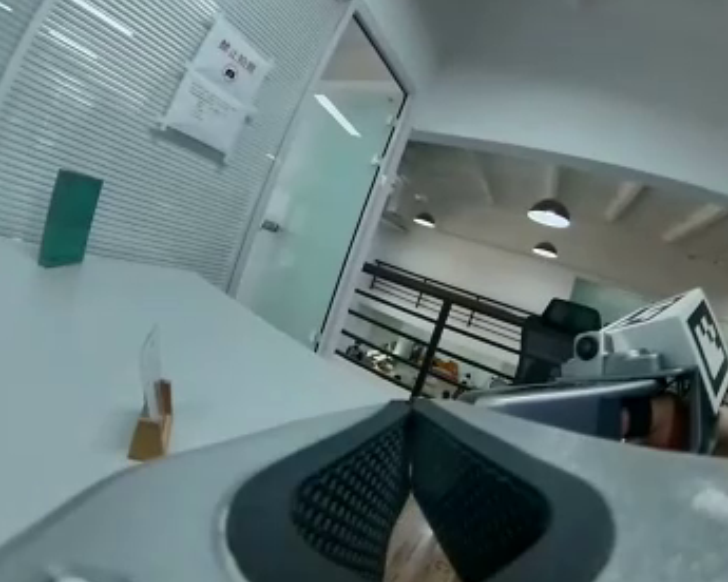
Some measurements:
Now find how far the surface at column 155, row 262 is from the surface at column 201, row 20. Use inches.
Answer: 37.5
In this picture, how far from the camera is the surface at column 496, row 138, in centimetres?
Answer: 198.6
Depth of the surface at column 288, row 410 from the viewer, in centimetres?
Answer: 60.0
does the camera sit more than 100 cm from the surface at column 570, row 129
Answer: Yes.
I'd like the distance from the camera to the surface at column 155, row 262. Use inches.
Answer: 46.8
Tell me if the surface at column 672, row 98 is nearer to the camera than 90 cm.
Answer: No.
